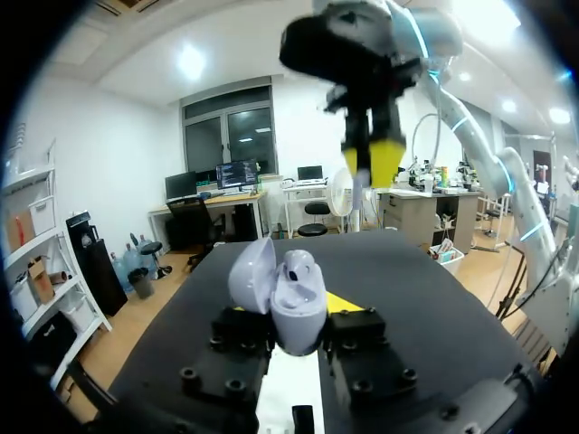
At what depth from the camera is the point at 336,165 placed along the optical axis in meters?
2.695

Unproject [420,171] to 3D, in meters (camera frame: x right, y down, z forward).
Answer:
(1.611, -0.658, 2.078)

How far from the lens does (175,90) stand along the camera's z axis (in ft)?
6.214

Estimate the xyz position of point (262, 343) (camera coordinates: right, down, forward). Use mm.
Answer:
(-17, 60, 78)

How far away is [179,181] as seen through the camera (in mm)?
2374

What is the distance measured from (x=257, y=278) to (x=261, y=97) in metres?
3.215

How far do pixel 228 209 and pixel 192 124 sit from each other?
1892mm

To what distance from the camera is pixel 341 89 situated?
14.6 cm

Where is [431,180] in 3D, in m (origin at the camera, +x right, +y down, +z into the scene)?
(1.146, -0.352, 1.324)

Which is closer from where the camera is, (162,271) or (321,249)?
(321,249)

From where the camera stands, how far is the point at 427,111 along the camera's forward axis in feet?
7.212

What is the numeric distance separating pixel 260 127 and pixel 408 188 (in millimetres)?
2304

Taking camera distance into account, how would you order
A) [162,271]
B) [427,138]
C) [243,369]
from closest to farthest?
[243,369] → [162,271] → [427,138]

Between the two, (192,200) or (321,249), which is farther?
(192,200)

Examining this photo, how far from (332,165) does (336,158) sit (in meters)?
0.111

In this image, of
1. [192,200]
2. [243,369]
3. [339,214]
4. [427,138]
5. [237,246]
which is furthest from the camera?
[427,138]

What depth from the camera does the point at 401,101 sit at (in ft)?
7.331

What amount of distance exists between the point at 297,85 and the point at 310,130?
789mm

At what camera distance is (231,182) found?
94.28 inches

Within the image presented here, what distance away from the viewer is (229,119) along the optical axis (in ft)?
8.714

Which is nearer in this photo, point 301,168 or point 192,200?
point 192,200

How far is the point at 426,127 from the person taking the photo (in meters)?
2.235

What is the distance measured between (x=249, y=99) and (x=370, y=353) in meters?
3.298
